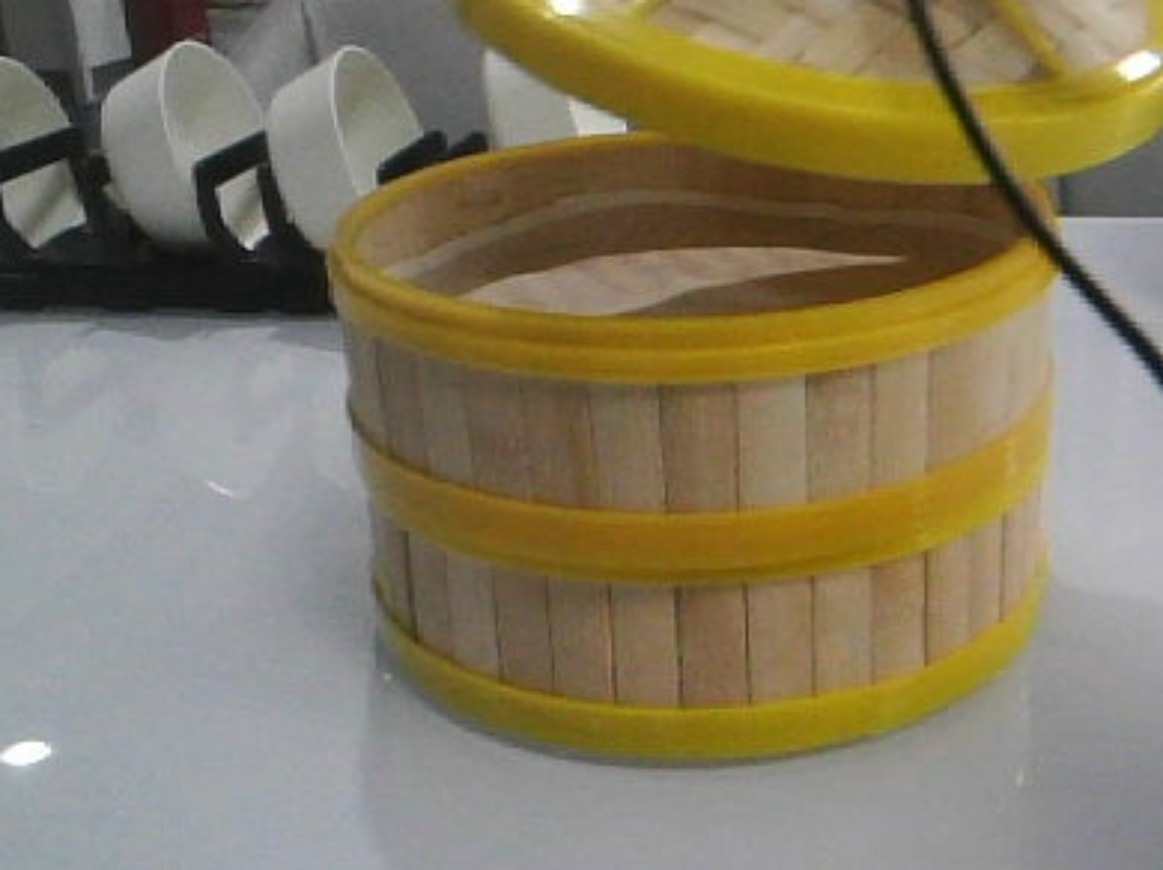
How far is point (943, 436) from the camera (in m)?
0.39
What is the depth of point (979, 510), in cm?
41.2
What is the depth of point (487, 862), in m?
0.37
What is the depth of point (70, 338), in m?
0.76
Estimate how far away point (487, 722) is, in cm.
41.4
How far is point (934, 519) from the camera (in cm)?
39.6
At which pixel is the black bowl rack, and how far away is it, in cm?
(49, 230), 84.9 cm
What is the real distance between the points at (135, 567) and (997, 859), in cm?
32.8
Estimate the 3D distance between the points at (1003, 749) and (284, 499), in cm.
31.1
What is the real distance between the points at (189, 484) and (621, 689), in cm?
27.9
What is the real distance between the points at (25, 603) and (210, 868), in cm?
18.0
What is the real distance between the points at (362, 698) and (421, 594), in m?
0.04
